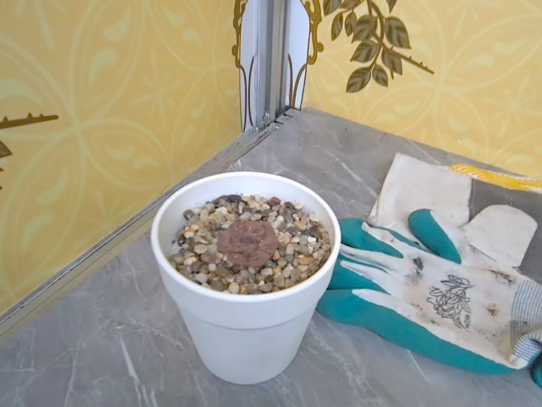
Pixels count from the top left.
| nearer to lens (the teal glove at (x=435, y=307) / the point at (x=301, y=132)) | The teal glove at (x=435, y=307) |
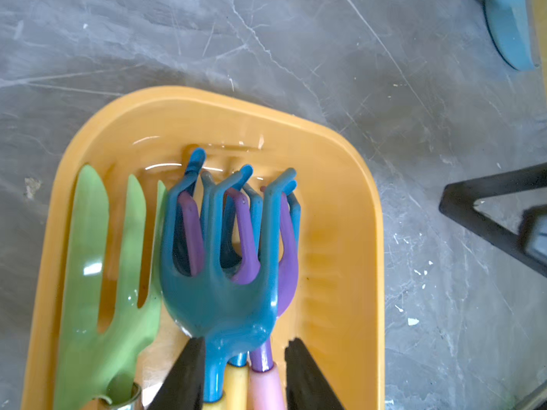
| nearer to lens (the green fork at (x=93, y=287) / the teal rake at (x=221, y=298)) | The green fork |
